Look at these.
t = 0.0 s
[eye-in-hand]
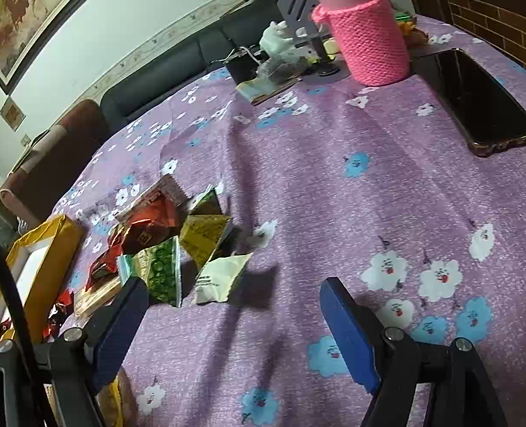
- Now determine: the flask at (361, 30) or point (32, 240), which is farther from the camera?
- I think point (32, 240).
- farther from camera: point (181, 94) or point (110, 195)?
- Point (181, 94), it's more distant.
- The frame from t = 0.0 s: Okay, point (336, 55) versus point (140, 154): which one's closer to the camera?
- Point (336, 55) is closer to the camera.
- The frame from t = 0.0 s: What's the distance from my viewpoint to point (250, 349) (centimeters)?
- Roughly 13.5 cm from the viewpoint.
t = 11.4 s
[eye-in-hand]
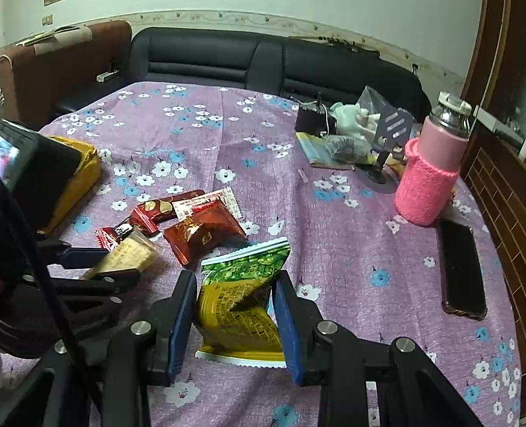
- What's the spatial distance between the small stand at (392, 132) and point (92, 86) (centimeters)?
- roughly 153.4 cm
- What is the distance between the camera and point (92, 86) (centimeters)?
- Around 115.9 cm.
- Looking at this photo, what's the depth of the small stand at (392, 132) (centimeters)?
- The camera is 36.6 cm from the small stand at (392, 132).
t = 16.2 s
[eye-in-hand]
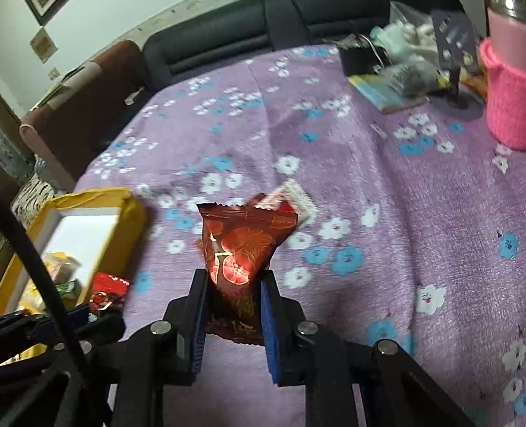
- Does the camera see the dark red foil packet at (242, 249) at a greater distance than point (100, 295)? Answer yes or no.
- No.
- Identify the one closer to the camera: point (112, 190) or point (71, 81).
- Point (112, 190) is the nearer one.
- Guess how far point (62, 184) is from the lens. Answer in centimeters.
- I'd say 114.4 cm.
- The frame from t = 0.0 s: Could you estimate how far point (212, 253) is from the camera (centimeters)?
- Looks like 18.2 cm.
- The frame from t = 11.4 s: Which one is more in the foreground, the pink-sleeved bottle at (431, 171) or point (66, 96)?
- The pink-sleeved bottle at (431, 171).
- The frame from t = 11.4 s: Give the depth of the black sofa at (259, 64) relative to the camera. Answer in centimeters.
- Depth: 122.7 cm.
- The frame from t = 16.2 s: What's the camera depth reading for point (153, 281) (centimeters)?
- I'd say 23.7 cm.
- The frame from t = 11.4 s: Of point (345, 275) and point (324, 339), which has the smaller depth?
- It's point (324, 339).
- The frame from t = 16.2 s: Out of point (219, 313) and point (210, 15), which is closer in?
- Point (219, 313) is closer to the camera.
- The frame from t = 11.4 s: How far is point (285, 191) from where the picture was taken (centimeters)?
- Its depth is about 32.7 cm.
